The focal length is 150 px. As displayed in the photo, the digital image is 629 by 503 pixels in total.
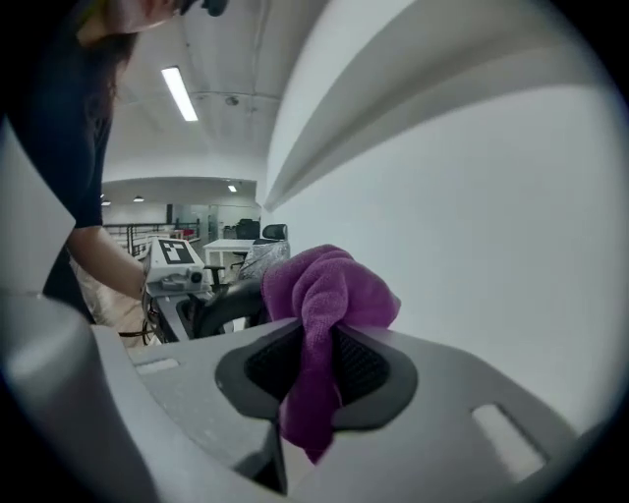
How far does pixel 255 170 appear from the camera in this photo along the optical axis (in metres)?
2.693

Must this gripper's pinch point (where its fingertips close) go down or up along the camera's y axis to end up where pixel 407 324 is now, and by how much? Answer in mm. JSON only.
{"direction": "down", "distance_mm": 107}

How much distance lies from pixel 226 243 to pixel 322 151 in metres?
1.800

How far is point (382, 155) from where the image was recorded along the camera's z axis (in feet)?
1.027

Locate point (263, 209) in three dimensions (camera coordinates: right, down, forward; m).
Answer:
(-1.108, -0.802, 2.943)

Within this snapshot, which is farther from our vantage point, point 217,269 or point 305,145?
point 217,269

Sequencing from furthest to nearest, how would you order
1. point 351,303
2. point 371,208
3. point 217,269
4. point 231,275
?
point 231,275
point 217,269
point 371,208
point 351,303

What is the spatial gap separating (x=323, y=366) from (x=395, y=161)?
0.378 metres

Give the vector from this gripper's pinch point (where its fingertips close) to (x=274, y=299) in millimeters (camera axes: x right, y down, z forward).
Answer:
(-28, -11, 9)

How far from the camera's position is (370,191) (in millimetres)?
365

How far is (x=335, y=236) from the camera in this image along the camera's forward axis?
0.538 metres

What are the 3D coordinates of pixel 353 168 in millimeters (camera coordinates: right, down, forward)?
(114, -249, 424)

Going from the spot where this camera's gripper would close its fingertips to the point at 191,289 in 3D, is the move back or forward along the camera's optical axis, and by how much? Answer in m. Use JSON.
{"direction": "forward", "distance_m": 0.071}

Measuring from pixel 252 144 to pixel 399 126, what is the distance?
331.3 centimetres

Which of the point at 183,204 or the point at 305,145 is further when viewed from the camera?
the point at 183,204

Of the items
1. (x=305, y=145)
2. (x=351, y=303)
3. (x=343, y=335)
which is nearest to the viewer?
(x=343, y=335)

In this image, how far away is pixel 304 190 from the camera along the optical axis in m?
0.874

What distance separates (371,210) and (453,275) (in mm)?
242

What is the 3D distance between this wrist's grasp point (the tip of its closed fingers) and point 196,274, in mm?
193

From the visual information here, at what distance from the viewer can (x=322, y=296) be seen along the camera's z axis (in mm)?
100

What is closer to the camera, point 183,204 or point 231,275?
point 231,275

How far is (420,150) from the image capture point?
22.3 centimetres

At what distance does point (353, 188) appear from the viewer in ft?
1.413

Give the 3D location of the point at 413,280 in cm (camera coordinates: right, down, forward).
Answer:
(18.7, 6.3, 25.5)

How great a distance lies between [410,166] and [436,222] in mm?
129

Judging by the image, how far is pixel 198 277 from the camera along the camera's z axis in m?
0.188

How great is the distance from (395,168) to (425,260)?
0.683 feet
